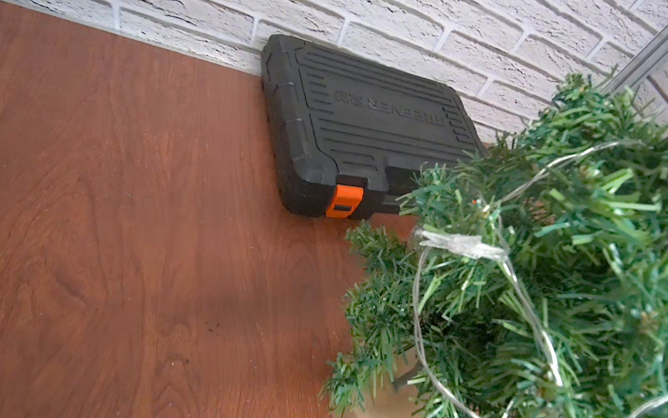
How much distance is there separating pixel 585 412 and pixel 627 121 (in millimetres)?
124

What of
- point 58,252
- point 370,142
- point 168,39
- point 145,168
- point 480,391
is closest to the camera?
point 480,391

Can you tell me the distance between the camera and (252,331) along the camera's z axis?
1.211 ft

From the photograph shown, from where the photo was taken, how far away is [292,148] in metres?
0.443

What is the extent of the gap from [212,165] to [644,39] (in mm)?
812

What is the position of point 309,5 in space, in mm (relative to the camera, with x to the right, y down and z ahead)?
(-33, -286, 598)

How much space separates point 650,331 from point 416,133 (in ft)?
1.469

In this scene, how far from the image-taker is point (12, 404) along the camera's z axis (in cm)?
28.0

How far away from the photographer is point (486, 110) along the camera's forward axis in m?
0.766

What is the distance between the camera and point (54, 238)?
1.191 feet

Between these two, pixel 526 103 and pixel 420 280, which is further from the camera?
pixel 526 103

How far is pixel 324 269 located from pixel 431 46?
1.427ft

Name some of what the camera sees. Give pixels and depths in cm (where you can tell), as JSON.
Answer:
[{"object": "string light", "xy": [461, 245]}, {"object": "black tool case", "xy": [363, 129], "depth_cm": 50.7}]

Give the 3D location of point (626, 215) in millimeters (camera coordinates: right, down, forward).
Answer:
(114, 2, 131)

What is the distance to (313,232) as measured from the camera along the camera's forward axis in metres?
0.468

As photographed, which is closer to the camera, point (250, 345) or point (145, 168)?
point (250, 345)

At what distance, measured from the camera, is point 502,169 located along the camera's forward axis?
180mm

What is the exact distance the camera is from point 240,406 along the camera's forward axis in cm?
32.5
